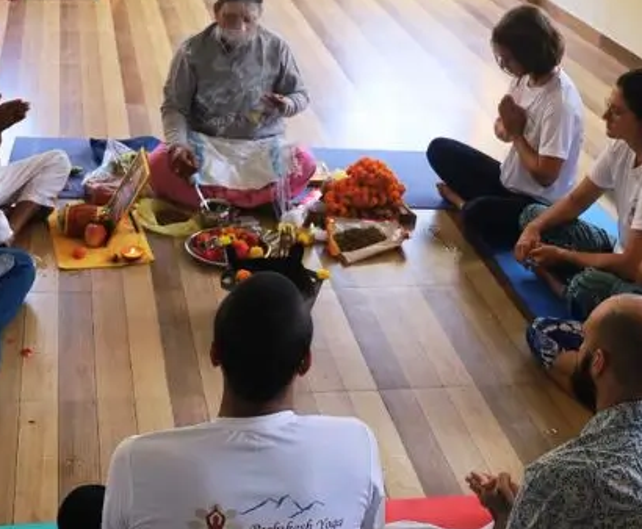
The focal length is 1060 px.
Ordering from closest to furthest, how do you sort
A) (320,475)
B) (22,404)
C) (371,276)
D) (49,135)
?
(320,475), (22,404), (371,276), (49,135)

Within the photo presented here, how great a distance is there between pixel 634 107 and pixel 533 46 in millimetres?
574

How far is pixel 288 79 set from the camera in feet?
12.5

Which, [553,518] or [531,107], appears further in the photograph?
[531,107]

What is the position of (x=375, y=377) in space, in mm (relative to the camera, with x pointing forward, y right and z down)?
(3001, 150, 318)

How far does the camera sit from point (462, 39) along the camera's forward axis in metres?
6.28

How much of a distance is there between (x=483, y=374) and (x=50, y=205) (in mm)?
1598

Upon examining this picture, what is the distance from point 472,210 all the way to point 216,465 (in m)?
2.37

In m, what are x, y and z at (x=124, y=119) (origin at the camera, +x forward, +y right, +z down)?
(4.57, -0.86, -0.63)

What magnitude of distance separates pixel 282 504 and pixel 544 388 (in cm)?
164

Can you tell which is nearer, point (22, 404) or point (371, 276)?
point (22, 404)

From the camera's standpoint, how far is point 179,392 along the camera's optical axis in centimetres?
283

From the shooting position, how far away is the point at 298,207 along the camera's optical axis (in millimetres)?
3796

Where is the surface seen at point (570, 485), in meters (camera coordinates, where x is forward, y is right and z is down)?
(1.70, 0.39, 0.35)

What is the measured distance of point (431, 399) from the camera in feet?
9.60

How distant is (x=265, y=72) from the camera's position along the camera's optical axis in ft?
12.3

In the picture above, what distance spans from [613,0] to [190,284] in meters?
3.93

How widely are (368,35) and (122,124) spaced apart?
7.10ft

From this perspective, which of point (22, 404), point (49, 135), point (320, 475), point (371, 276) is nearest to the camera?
point (320, 475)

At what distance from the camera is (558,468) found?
1714mm

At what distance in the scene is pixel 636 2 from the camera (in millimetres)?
5988

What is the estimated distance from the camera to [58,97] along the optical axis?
4775 millimetres

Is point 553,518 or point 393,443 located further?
point 393,443
